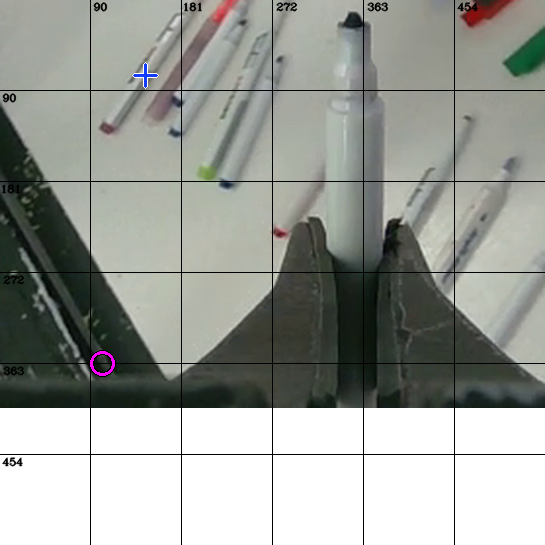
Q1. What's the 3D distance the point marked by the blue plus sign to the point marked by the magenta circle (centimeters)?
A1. approximately 19.0 centimeters

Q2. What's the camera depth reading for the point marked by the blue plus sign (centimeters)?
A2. approximately 51.8 centimeters

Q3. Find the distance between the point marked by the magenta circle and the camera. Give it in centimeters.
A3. approximately 51.5 centimeters

